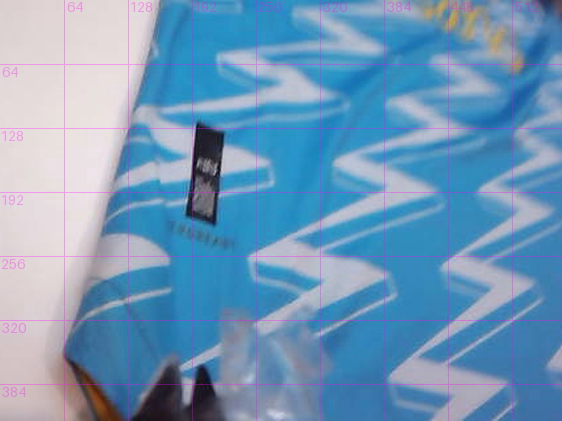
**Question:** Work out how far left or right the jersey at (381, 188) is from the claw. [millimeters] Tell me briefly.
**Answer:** About 87 mm to the right.

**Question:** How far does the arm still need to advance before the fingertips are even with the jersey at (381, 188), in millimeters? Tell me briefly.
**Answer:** 235 mm forward.

